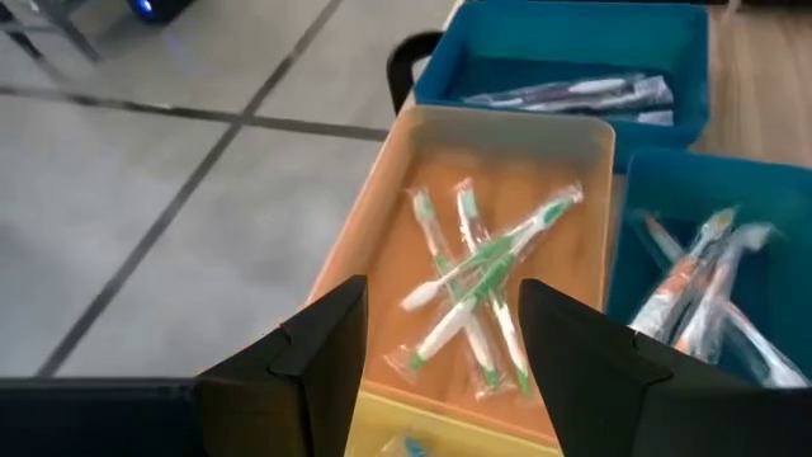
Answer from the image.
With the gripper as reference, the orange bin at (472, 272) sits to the right.
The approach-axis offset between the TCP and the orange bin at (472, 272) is 202 millimeters.
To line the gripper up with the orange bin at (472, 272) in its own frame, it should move 40 millimeters right and 87 millimeters down.
